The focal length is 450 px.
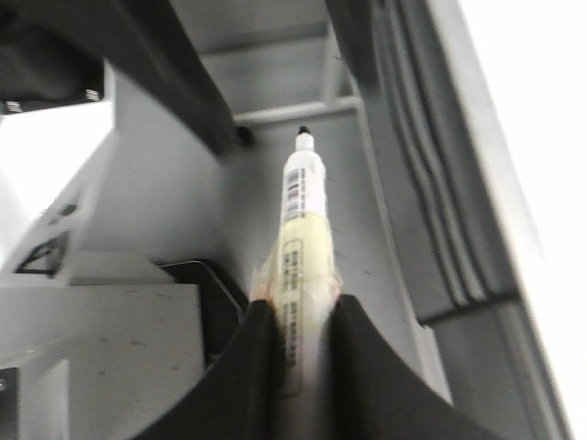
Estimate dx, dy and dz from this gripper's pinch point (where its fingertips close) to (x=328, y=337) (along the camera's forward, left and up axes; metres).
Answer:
(-0.015, -0.007, 0.003)

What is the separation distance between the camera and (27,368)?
39.4 centimetres

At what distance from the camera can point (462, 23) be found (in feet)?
0.990

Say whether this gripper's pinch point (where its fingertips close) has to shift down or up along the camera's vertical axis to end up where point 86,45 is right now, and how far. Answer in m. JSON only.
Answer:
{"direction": "up", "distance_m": 0.069}

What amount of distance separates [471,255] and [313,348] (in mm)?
345

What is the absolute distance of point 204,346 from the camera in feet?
2.847

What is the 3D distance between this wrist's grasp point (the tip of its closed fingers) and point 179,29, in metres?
0.091

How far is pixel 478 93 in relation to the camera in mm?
289

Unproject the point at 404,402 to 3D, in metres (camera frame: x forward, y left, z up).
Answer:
(0.070, -0.017, -0.030)

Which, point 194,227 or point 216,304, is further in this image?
point 194,227

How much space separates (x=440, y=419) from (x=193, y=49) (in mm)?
116

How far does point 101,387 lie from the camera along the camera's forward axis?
55.8 centimetres

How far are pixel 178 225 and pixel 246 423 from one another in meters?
1.116

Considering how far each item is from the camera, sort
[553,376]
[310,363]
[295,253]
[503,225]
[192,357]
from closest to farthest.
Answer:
[310,363]
[295,253]
[553,376]
[503,225]
[192,357]

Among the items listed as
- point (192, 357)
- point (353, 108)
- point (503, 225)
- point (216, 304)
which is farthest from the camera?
point (353, 108)

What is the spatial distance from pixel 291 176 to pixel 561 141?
0.601 feet

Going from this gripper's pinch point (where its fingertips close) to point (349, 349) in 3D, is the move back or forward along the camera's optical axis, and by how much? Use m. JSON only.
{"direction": "back", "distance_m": 0.029}

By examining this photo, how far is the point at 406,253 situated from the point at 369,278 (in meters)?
0.500

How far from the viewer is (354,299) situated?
112 millimetres

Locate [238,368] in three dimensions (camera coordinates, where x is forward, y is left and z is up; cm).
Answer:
(8.1, 1.1, -2.8)

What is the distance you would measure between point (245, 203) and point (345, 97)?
0.377 metres

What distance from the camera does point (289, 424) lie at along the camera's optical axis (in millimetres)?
88

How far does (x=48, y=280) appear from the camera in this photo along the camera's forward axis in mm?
519

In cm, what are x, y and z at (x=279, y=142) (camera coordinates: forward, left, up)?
(122.1, 4.9, 18.4)

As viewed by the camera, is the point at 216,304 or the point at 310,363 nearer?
the point at 310,363

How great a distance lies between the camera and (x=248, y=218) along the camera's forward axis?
1149 mm

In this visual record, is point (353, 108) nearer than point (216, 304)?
No
